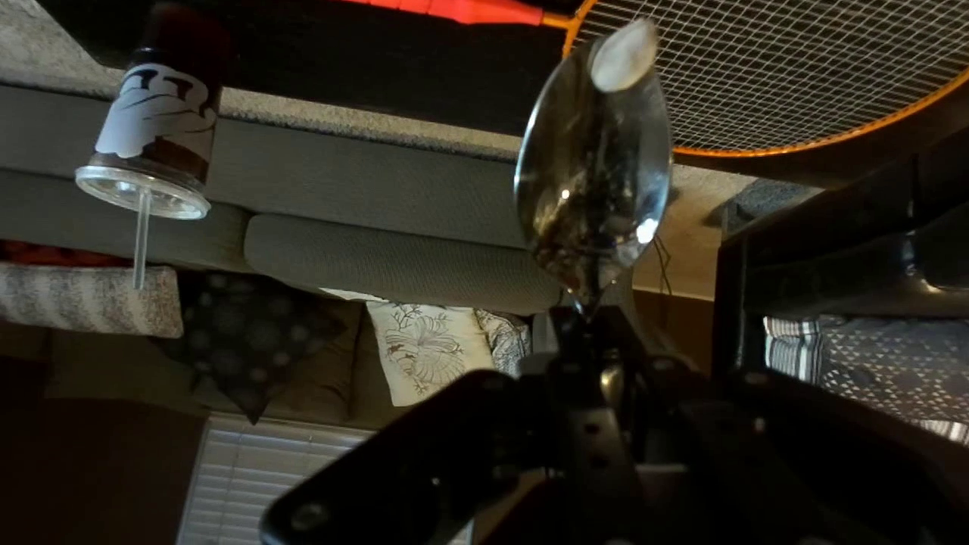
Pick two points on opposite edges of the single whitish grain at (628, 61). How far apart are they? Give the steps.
True size ≈ 1.3 cm
Edge pixels: (610, 34), (640, 78)
Apparent size = √((640 - 610)² + (78 - 34)²) = 53 px
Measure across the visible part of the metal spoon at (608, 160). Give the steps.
True size ≈ 4.2 cm
Edge pixels: (522, 144), (671, 173)
Apparent size = √((671 - 522)² + (173 - 144)²) = 152 px
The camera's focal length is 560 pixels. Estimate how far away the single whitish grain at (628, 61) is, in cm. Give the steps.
Depth = focal length × true size / apparent size = 560 × 1.3 / 53 = 13.7 cm
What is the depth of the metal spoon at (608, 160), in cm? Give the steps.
Depth = focal length × true size / apparent size = 560 × 4.2 / 152 = 15.5 cm
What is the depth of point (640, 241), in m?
0.158
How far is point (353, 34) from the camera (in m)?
0.434
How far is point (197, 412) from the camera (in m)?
2.007
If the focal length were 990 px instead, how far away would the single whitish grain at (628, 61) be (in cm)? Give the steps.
Depth = focal length × true size / apparent size = 990 × 1.3 / 53 = 24.3 cm
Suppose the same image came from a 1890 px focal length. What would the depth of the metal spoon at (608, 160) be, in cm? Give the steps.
Depth = focal length × true size / apparent size = 1890 × 4.2 / 152 = 52.2 cm
